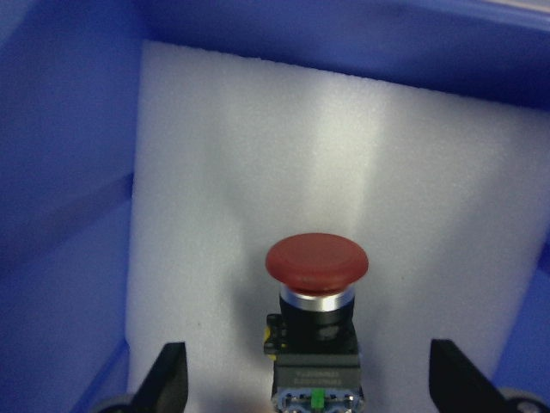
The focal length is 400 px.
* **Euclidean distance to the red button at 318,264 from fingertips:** 3.7 centimetres
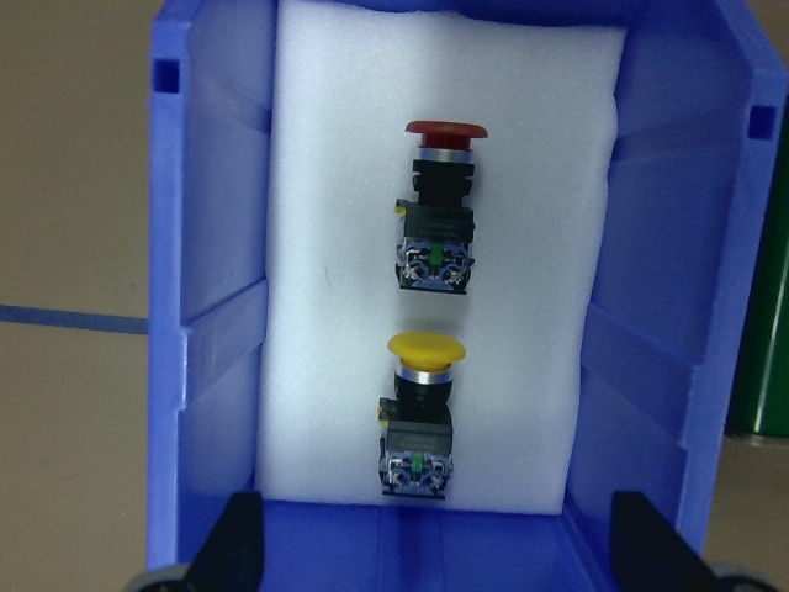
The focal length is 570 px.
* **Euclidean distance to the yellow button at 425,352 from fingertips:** 12.4 centimetres
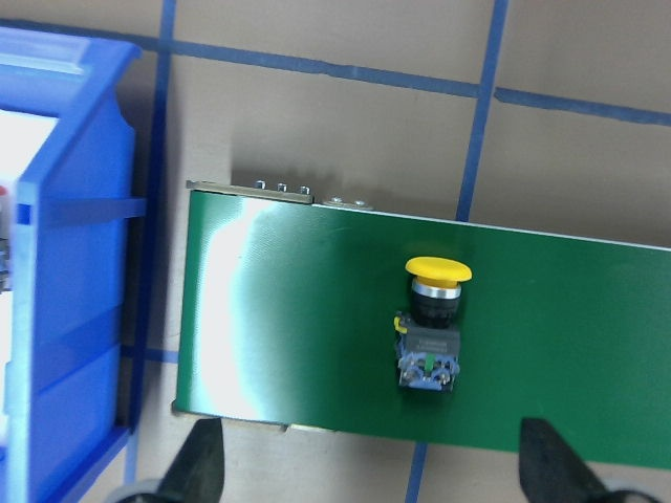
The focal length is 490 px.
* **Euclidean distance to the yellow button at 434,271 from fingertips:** 15.3 centimetres
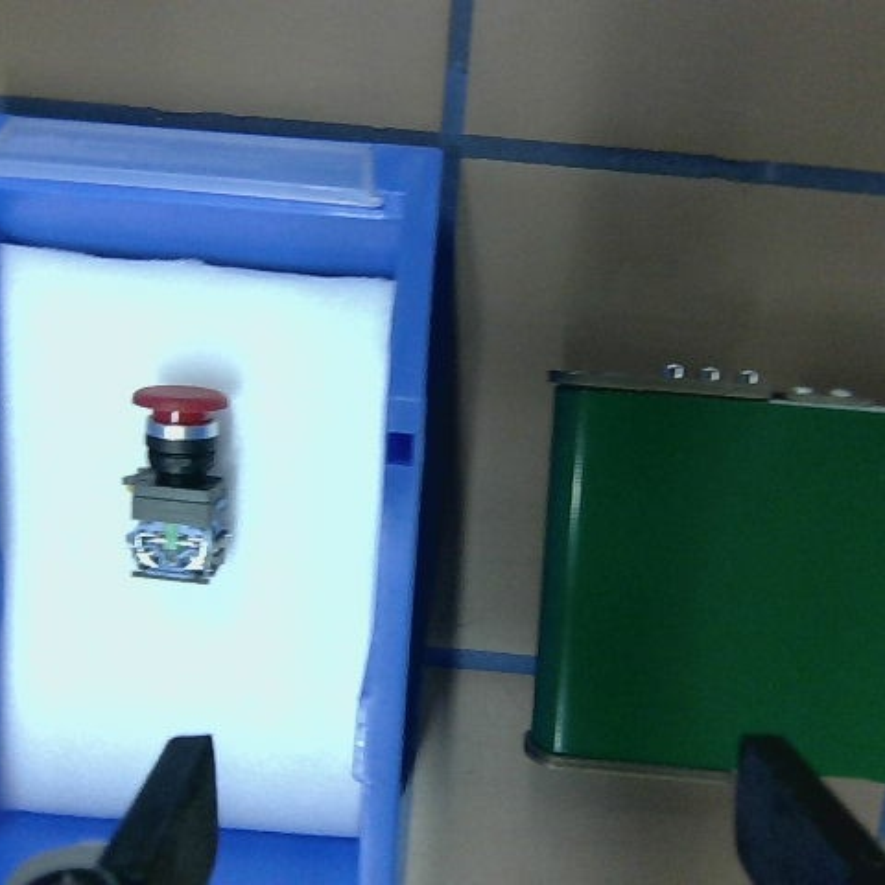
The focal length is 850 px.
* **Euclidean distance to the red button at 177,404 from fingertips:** 24.6 centimetres
